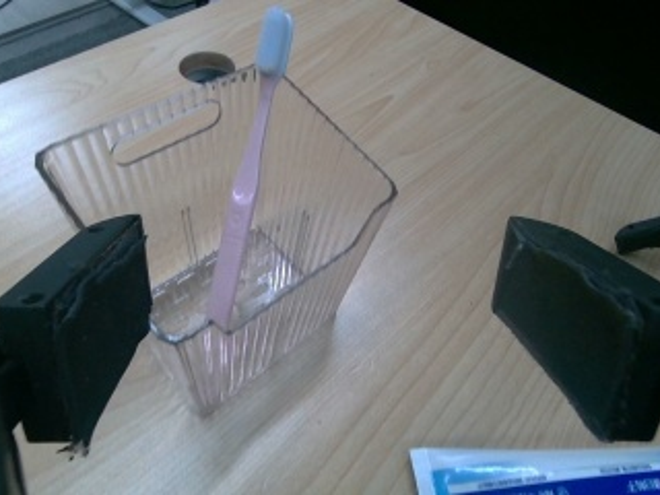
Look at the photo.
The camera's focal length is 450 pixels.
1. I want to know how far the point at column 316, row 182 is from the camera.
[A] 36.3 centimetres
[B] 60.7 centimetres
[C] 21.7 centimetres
C
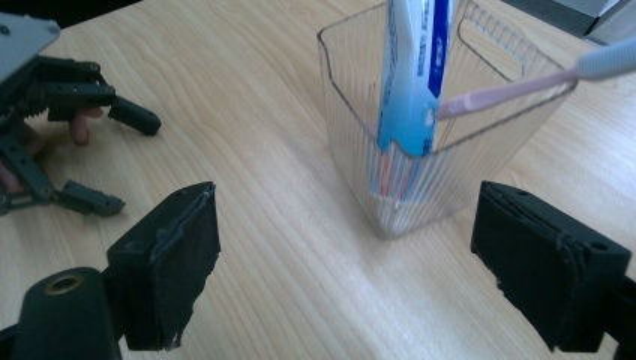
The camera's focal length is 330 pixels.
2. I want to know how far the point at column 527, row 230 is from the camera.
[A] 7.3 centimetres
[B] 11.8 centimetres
A
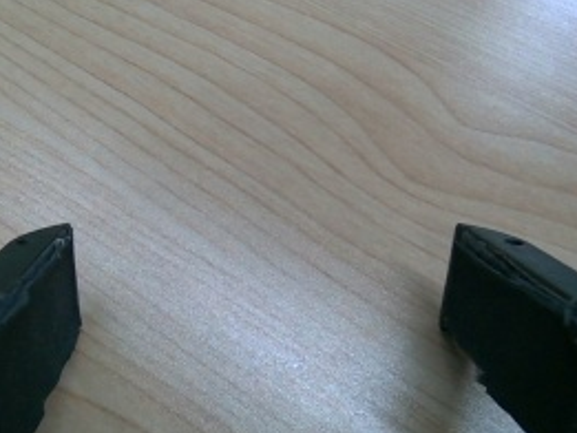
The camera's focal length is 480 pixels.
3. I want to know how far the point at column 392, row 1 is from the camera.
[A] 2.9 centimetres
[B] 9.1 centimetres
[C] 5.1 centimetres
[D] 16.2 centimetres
D
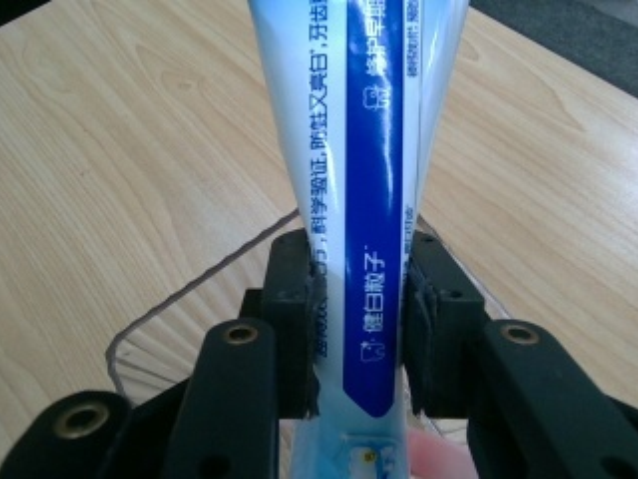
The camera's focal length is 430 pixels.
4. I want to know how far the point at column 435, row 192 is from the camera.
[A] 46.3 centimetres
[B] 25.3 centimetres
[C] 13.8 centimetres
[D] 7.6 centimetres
B
